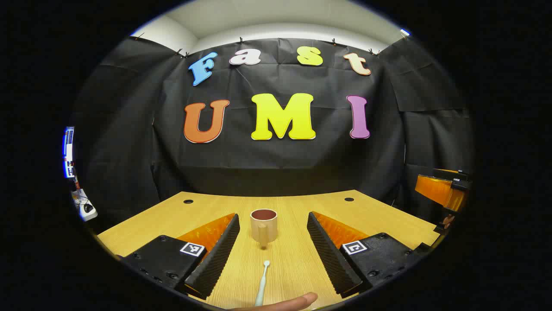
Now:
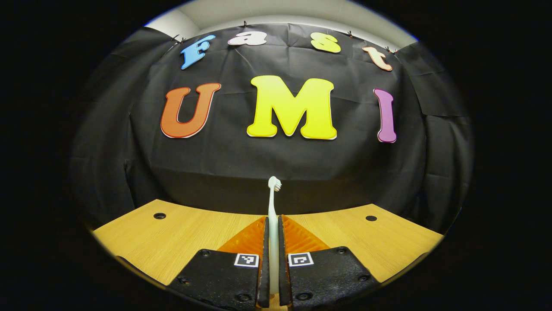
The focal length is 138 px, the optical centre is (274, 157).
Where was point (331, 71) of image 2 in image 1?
[313, 84]
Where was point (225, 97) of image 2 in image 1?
[233, 111]
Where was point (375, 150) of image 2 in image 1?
[348, 145]
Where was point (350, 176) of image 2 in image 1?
[328, 165]
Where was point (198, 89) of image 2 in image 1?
[211, 104]
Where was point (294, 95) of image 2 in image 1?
[283, 108]
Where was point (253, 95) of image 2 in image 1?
[254, 109]
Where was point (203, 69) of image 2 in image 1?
[212, 86]
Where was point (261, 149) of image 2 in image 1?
[261, 148]
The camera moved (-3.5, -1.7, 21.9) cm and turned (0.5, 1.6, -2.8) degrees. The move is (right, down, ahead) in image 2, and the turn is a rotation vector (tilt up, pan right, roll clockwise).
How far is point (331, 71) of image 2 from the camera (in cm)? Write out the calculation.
In image 1: (313, 84)
Lens distortion: too large to triangulate
Estimated depth ≈ 49.5 cm
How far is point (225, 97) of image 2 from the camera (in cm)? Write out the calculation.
In image 1: (233, 111)
Lens distortion: too large to triangulate
Estimated depth ≈ 49.8 cm
